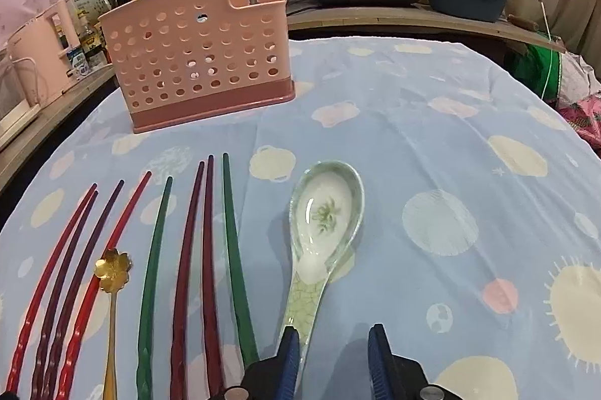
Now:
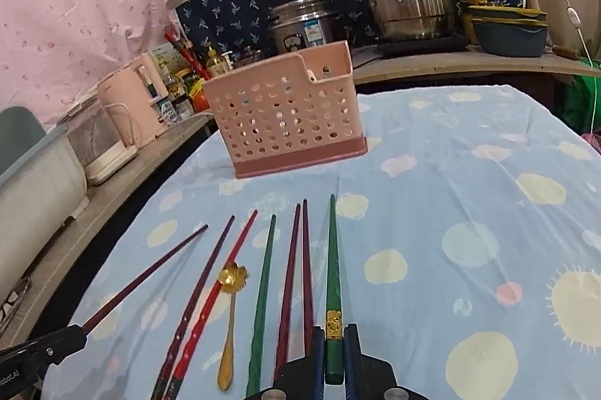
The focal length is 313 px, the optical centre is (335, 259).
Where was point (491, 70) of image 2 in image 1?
[442, 27]
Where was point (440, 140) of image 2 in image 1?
[388, 89]
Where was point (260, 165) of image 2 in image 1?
[162, 114]
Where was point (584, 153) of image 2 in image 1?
[557, 122]
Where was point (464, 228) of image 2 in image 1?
[430, 200]
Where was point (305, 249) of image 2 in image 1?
[207, 225]
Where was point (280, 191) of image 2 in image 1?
[182, 145]
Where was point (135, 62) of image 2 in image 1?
[49, 10]
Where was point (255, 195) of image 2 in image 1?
[153, 152]
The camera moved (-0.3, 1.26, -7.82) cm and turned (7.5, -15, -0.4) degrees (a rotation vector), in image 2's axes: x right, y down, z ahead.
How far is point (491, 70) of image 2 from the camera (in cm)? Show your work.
Same point in image 1: (442, 27)
Lens distortion: too large to triangulate
Depth ≈ 56.9 cm
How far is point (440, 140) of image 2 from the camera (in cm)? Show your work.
Same point in image 1: (388, 89)
Lens distortion: too large to triangulate
Depth ≈ 35.9 cm
